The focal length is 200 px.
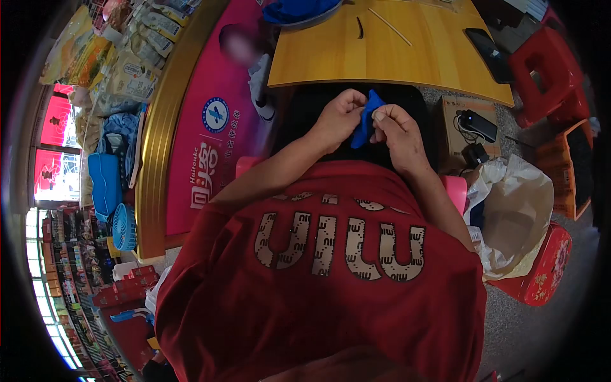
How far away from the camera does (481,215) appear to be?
0.558 m

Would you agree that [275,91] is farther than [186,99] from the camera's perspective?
Yes

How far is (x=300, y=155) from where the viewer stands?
0.272 meters

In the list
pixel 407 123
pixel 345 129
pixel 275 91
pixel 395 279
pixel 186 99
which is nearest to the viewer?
pixel 395 279

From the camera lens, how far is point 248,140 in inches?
22.50

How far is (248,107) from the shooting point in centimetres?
53.7

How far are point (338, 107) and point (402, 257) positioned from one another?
214 millimetres

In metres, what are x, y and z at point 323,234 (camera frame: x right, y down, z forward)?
(0.014, 0.047, 0.168)

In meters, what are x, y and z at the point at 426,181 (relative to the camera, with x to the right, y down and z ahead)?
(0.166, 0.000, 0.236)

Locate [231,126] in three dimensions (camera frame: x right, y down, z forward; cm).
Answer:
(-20.7, -15.0, 49.2)

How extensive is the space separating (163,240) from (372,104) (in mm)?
476

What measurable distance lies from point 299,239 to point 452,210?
0.229 meters

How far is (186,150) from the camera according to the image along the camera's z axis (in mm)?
370

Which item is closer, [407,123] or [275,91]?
[407,123]

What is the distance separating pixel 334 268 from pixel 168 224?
0.375m

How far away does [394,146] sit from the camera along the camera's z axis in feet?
0.784

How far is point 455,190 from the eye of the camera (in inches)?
10.70

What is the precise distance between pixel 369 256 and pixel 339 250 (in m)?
0.027

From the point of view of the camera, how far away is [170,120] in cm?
30.2

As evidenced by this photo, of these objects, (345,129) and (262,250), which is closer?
(262,250)

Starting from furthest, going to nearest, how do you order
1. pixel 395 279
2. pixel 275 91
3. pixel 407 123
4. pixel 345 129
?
pixel 275 91
pixel 345 129
pixel 407 123
pixel 395 279

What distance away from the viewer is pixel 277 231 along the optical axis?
0.170 meters

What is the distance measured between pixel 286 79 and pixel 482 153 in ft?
2.249
